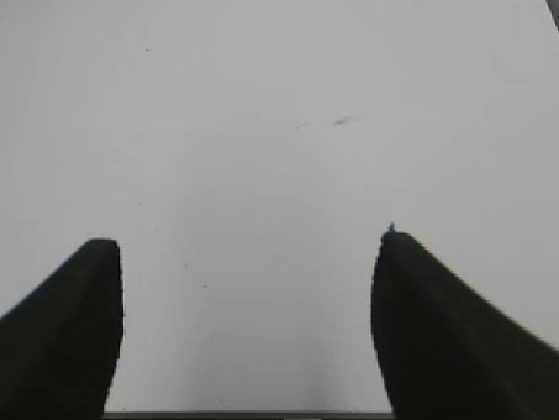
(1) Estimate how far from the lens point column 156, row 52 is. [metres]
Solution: 0.347 metres
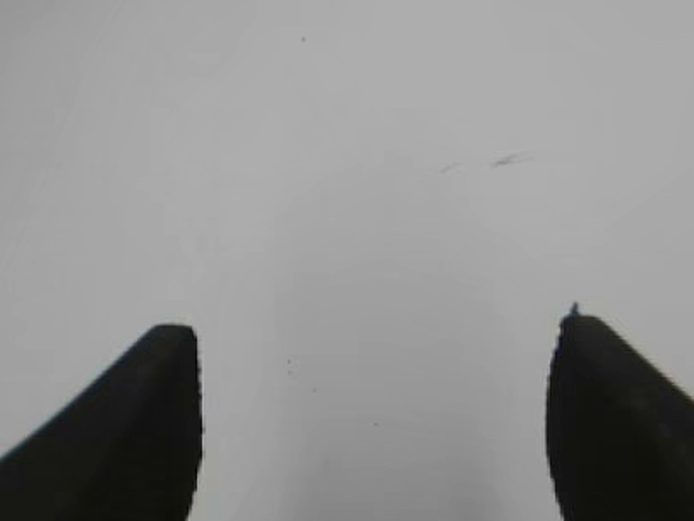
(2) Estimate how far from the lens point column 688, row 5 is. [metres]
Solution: 0.376 metres
